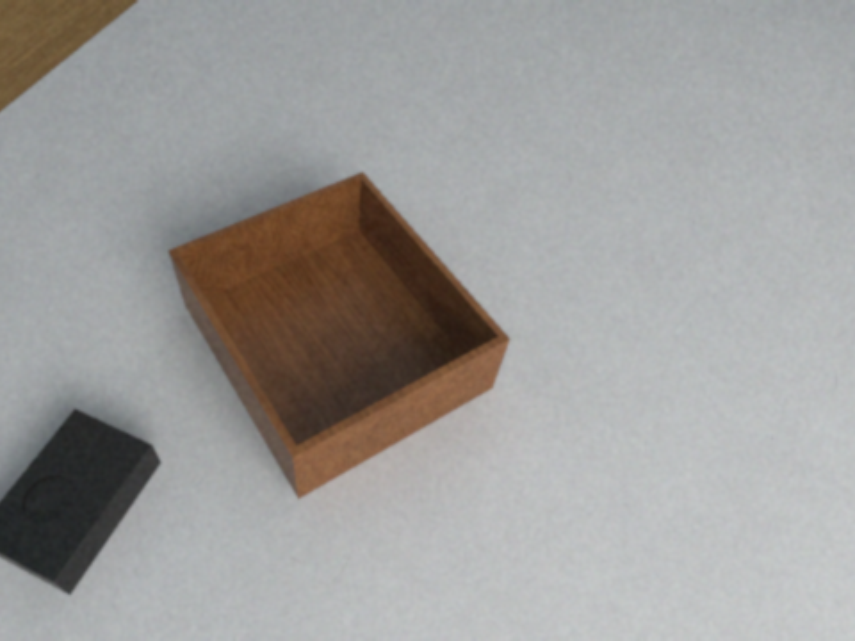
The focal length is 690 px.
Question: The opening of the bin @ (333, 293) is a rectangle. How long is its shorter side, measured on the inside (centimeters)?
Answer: approx. 16.1 cm

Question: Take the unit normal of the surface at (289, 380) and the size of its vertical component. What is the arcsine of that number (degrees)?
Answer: approx. 90°

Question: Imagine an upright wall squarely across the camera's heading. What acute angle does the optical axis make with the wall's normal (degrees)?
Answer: approx. 54°

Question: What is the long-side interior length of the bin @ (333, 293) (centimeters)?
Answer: approx. 18.5 cm

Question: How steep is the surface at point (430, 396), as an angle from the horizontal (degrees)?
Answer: approx. 90°

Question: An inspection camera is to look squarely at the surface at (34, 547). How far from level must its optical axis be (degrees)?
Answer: approx. 90°

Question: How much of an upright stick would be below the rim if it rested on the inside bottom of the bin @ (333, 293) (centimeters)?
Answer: approx. 6.4 cm

